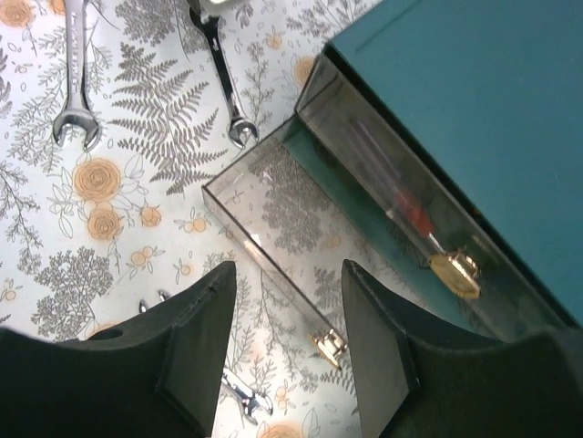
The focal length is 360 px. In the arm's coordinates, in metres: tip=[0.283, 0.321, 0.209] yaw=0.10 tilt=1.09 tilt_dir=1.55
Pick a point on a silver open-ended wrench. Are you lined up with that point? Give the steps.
Silver open-ended wrench: pixel (250, 399)
Going straight down, the gripper lands at: (244, 285)
Error right in the image ≈ 0.008 m
Error up in the image ≈ -0.100 m
Image right, in the arm's axes = (cos(yaw), sin(yaw)) = (cos(0.10), sin(0.10)) = (0.995, 0.100)
Image up, in the arm's axes = (-sin(yaw), cos(yaw)) = (-0.100, 0.995)
Move = error right × image right + error up × image up = 0.008 × (0.995, 0.100) + (-0.100) × (-0.100, 0.995) = (0.018, -0.099) m
New position = tip + move = (0.283, 0.321) + (0.018, -0.099) = (0.301, 0.222) m
Length of the move = √(0.018² + (-0.099)²) = 0.101 m
Lined up (within 0.02 m)? 0.101 ≥ 0.02, so no
